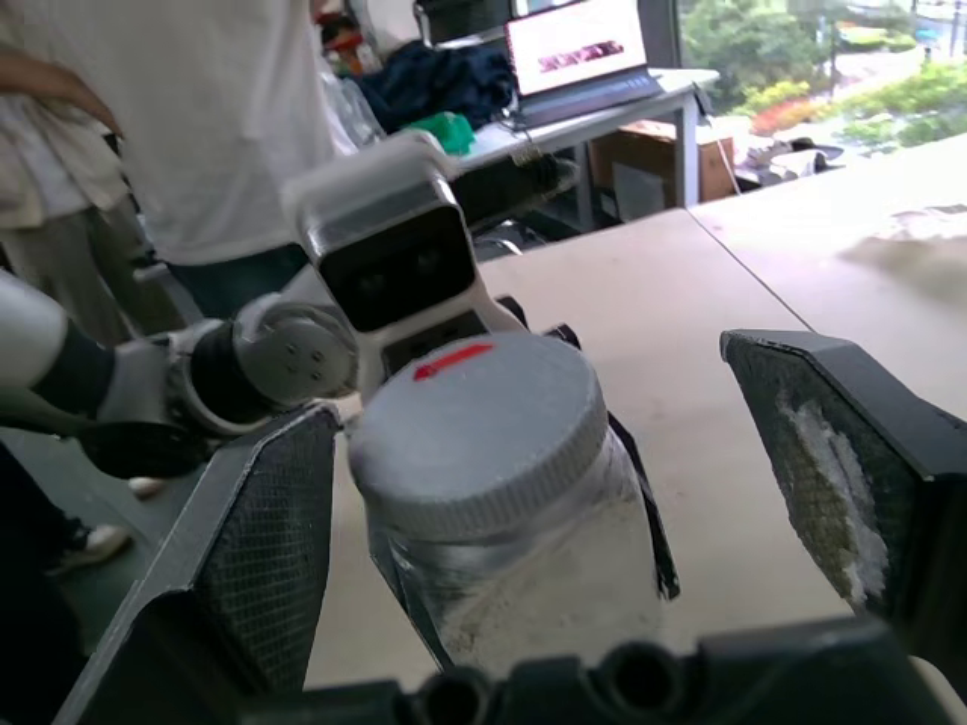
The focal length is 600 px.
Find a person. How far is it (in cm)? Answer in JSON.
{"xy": [183, 123], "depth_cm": 91.5}
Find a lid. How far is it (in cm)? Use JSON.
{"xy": [475, 431], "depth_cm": 9.4}
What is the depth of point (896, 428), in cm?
6.3
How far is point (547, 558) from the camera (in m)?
0.088
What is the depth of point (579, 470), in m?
0.085
